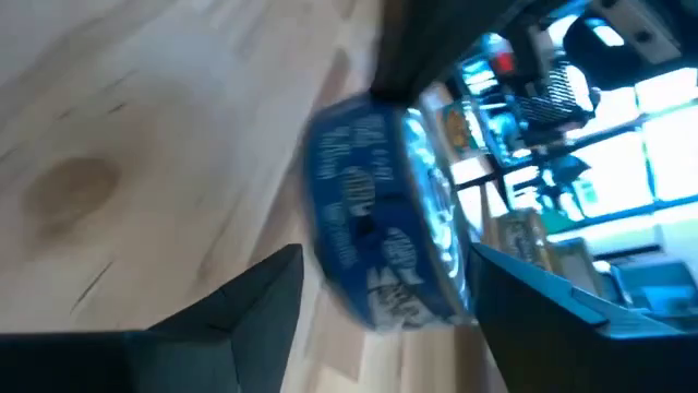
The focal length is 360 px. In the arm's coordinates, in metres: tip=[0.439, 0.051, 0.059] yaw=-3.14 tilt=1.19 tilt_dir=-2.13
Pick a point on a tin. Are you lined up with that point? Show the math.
Tin: pixel (381, 223)
Going straight down, the gripper lands at: (246, 297)
Error right in the image ≈ -0.022 m (measured parallel to the ground, though from here the point appears right of the landing spot)
Error up in the image ≈ 0.000 m
Image right, in the arm's axes = (cos(yaw), sin(yaw)) = (cos(-3.14), sin(-3.14)) = (-1.000, -0.002)
Image up, in the arm's axes = (-sin(yaw), cos(yaw)) = (0.002, -1.000)
Move = error right × image right + error up × image up = -0.022 × (-1.000, -0.002) + 0.000 × (0.002, -1.000) = (0.022, 0.000) m
Goal = tip + move = (0.439, 0.051) + (0.022, 0.000) = (0.461, 0.051) m
Length of the move = √(0.022² + 0.000²) = 0.022 m
Lined up (within 0.02 m)? 0.022 ≥ 0.02, so no
